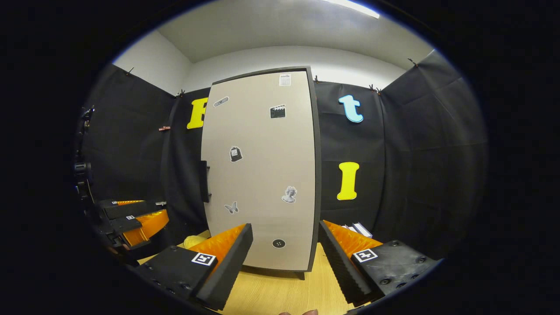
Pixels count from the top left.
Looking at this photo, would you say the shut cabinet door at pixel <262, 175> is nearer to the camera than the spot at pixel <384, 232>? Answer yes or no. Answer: Yes
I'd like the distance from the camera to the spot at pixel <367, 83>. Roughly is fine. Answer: 95 cm
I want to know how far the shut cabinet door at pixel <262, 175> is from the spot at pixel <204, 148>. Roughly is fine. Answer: 24 cm
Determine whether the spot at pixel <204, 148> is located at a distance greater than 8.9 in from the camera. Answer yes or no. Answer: Yes
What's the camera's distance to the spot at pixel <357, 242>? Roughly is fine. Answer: 8 cm
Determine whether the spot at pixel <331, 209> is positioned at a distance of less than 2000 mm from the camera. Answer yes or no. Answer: Yes
